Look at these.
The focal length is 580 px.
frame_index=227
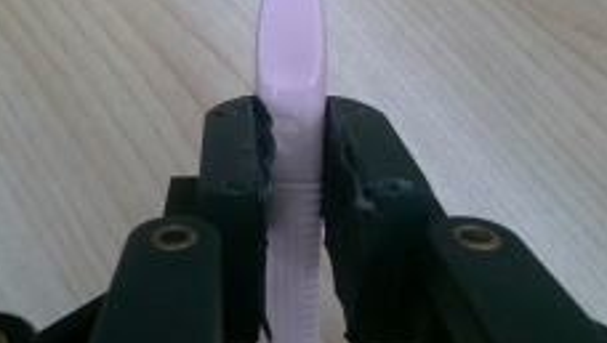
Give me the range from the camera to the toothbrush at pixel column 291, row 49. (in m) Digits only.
0.086
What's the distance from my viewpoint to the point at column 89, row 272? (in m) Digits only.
0.173
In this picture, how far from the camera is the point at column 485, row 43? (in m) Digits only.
0.179
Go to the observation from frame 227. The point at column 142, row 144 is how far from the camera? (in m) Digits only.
0.176
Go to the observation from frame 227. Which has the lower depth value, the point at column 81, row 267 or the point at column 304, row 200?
point at column 304, row 200
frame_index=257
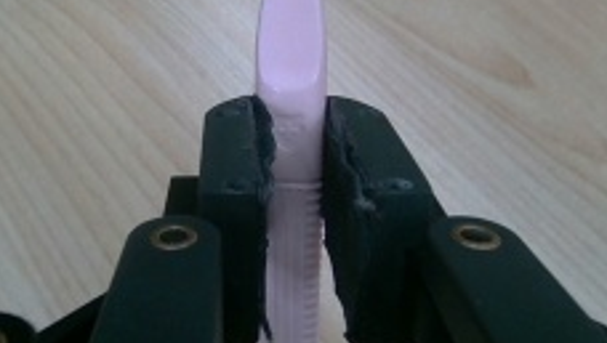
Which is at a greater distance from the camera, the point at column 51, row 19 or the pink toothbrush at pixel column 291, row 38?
point at column 51, row 19
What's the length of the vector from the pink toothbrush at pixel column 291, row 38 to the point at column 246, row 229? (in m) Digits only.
0.030
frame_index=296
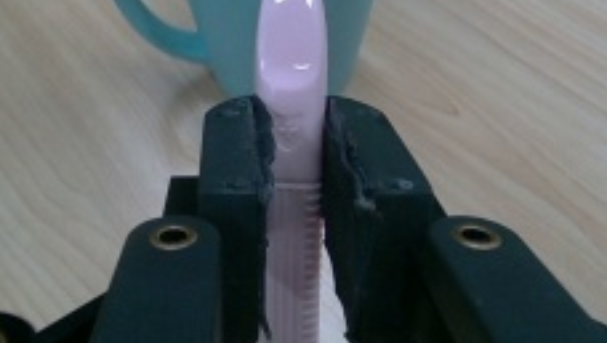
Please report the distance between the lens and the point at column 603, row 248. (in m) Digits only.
0.249
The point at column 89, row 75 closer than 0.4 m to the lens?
yes
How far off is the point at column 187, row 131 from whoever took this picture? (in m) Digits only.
0.275
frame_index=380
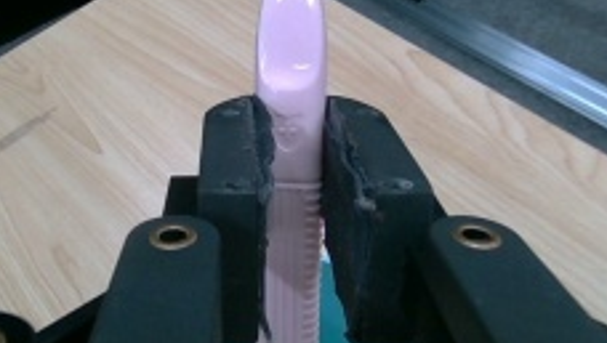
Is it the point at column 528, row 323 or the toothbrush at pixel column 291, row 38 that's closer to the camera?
point at column 528, row 323
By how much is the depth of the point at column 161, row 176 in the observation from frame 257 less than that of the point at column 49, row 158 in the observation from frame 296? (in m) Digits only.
0.069
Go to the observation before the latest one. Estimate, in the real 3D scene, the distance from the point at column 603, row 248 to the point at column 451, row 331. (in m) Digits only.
0.210
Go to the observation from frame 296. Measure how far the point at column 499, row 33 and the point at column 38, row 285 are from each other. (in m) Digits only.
0.254
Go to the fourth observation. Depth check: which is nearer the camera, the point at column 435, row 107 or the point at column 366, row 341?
point at column 366, row 341
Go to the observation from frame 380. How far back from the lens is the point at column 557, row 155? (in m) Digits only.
0.333
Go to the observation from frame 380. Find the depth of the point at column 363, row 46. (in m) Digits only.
0.384
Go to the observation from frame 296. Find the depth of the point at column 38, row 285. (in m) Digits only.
0.237
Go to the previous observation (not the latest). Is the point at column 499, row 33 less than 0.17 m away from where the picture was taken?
no
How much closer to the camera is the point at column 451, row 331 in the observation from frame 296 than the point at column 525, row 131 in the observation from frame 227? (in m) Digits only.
0.110
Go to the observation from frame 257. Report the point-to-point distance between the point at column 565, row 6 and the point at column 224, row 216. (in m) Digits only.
0.185
